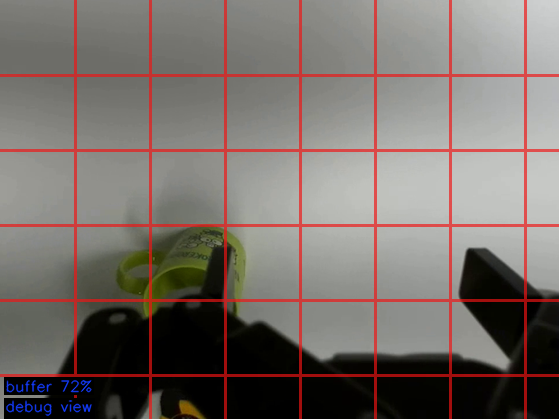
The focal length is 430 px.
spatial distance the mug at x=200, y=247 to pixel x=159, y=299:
0.067 m
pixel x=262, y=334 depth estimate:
0.095 m
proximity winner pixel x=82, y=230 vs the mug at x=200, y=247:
The mug at x=200, y=247
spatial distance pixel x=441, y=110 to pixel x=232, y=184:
0.215 m
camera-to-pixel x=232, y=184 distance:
0.438 m
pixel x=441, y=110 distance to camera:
0.410 m
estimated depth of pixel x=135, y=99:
0.412 m
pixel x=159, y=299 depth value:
0.409 m
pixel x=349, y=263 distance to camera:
0.465 m
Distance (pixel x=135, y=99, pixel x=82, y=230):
0.155 m
